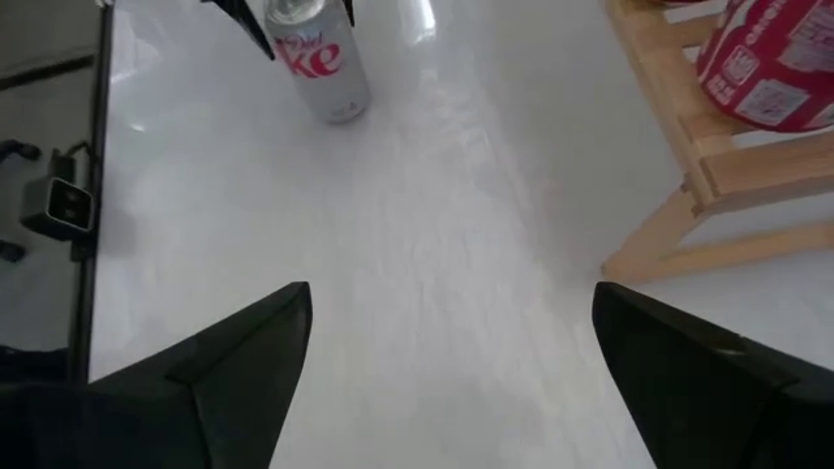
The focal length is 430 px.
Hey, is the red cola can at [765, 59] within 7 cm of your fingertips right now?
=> No
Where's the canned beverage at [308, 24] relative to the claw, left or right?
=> left
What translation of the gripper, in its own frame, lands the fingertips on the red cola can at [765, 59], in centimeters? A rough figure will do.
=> 12 to the right, 6 up, 8 forward
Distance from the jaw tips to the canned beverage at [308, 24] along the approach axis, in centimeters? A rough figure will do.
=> 26
